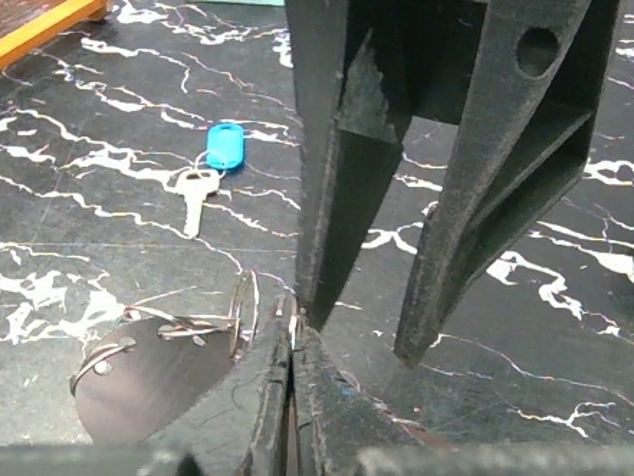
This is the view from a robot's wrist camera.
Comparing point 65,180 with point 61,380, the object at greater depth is point 65,180.
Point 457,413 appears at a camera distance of 0.257 m.
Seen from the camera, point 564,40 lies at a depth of 0.120 m.
